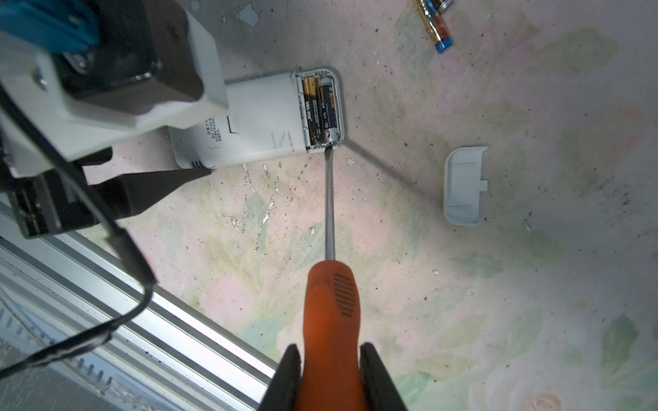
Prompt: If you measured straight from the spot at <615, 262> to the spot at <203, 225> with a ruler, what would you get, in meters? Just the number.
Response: 0.344

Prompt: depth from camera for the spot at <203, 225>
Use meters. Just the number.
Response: 0.218

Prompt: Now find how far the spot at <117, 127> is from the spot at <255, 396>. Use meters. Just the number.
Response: 0.250

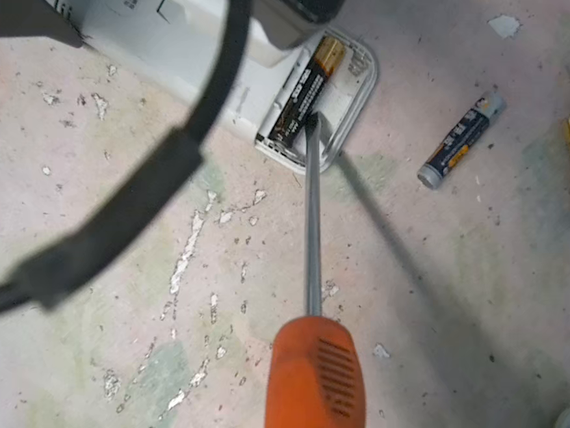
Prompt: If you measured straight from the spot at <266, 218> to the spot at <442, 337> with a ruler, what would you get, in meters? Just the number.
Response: 0.085

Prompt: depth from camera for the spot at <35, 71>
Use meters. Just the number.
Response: 0.193

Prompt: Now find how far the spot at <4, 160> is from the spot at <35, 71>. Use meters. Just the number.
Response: 0.037

